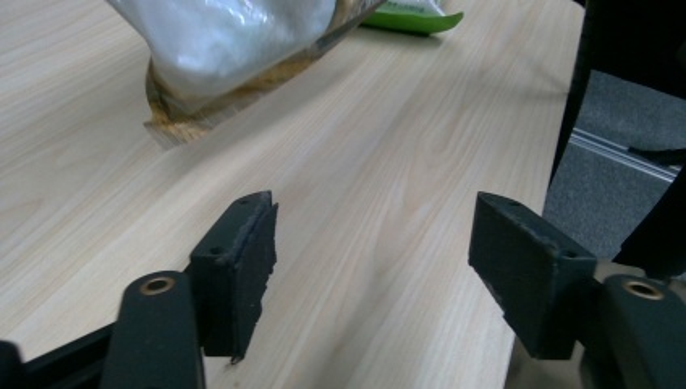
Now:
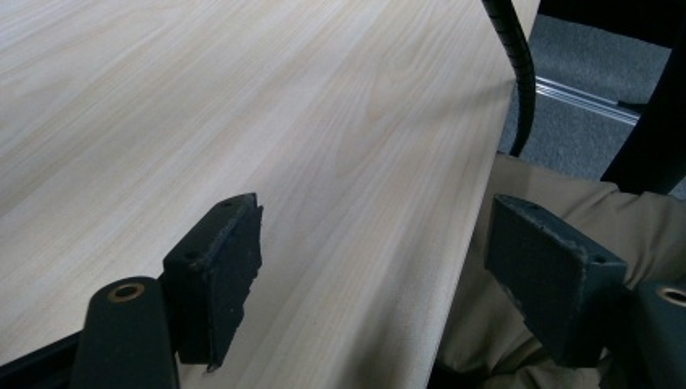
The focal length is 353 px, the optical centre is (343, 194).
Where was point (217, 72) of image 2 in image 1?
[255, 147]
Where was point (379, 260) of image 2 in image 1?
[420, 375]
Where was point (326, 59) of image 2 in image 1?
[363, 137]
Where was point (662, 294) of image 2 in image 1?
on the gripper
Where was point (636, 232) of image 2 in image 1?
hidden
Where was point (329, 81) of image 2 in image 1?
[366, 163]
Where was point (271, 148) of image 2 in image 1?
[309, 237]
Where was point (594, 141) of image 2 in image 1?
[604, 186]
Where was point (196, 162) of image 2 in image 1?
hidden
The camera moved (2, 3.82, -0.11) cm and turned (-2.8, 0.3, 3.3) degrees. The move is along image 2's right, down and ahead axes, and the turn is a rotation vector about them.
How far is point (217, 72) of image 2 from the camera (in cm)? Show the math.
Same point in image 1: (255, 147)
Lens distortion: small
Corrected for the turn = (255, 147) rotated by (2.8, -0.3, -3.3) degrees = (249, 135)
Disparity in y = 135 - 72 = 63 px
Pixels from centre = 135 - 194 = -59 px
Depth = (focal length * move down - pixels from centre * move ahead) / disparity = (353 * 3.82 - (-59) * (-0.11)) / 63 = (1348.46 - 6.49) / 63 = 1341.97 / 63 = 21.3 cm
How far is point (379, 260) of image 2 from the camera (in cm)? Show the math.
Same point in image 1: (420, 375)
Lens distortion: small
Corrected for the turn = (420, 375) rotated by (2.8, -0.3, -3.3) degrees = (426, 349)
Disparity in y = 349 - 260 = 89 px
Pixels from centre = 349 - 194 = 155 px
Depth = (focal length * move down - pixels from centre * move ahead) / disparity = (353 * 3.82 - 155 * (-0.11)) / 89 = (1348.46 - (-17.05)) / 89 = 1365.51 / 89 = 15.3 cm
